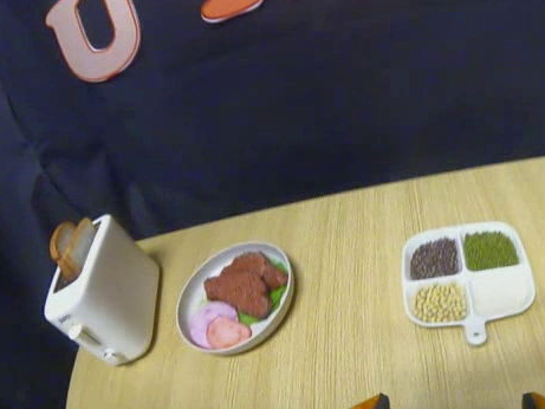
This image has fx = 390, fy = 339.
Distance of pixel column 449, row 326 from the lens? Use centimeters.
36 centimeters.

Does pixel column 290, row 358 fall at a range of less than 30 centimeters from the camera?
No.

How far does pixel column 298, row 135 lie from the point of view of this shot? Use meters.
0.68 meters.

